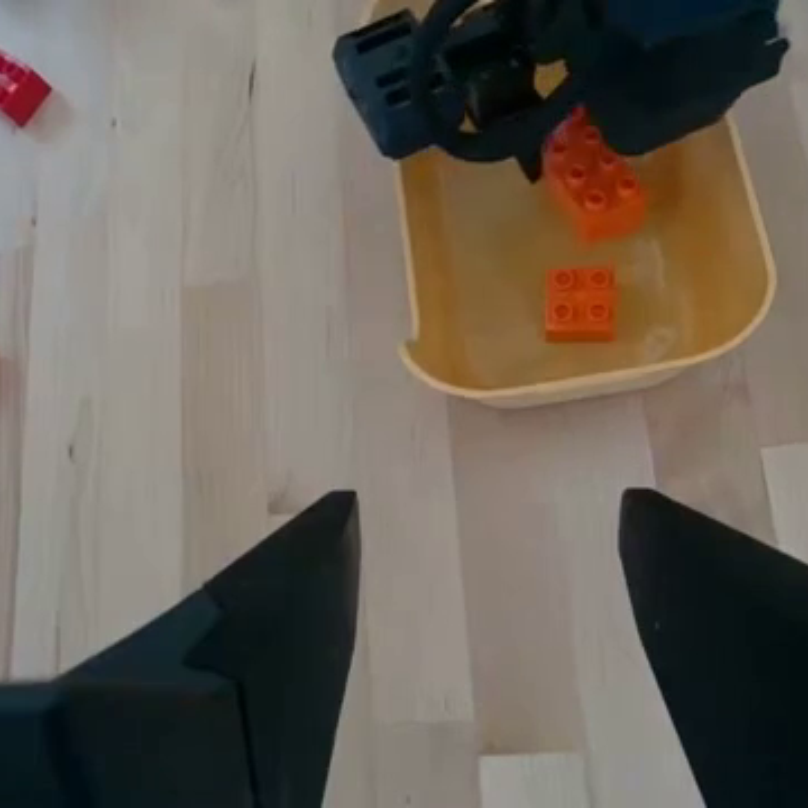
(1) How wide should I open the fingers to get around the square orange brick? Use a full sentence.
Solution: A grasp on the square orange brick requires a jaw opening of about 3.2cm.
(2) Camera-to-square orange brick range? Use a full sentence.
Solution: From where the picture was taken, the square orange brick is about 34.4cm away.
